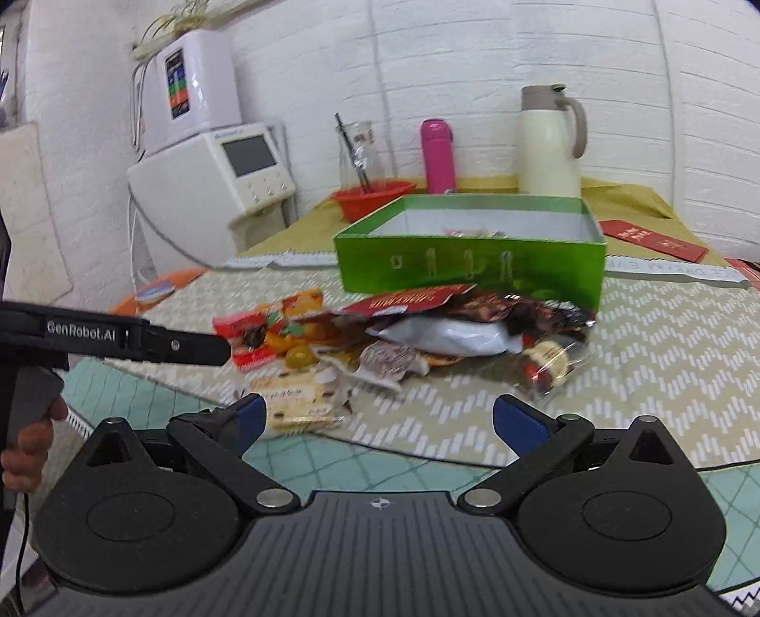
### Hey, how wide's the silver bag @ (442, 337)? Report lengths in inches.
1.0 in

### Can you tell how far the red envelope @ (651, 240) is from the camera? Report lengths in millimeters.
431 mm

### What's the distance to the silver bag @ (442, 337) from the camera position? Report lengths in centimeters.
23.2 cm

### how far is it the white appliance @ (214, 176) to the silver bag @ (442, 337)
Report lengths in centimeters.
68.7 cm

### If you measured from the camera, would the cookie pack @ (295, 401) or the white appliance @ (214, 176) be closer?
the cookie pack

